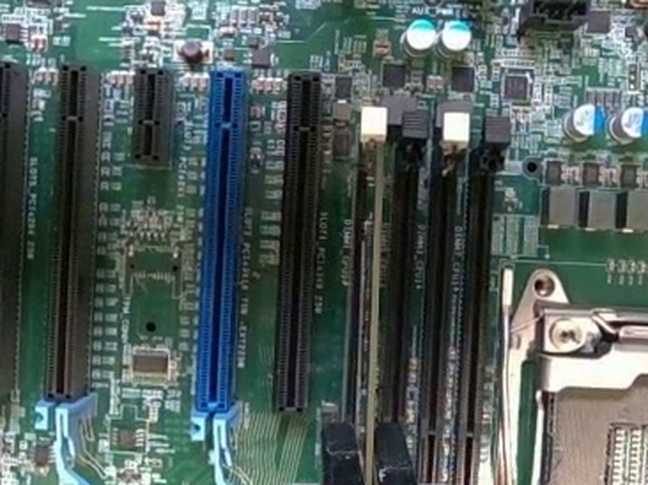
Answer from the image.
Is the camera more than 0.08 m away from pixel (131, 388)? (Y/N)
Y.

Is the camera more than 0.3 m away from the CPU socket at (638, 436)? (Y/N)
N.

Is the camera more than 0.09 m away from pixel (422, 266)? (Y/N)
Y.

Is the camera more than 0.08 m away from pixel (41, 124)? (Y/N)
Y.

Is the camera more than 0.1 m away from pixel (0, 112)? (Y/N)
Y.

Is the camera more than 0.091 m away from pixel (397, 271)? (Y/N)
Y.

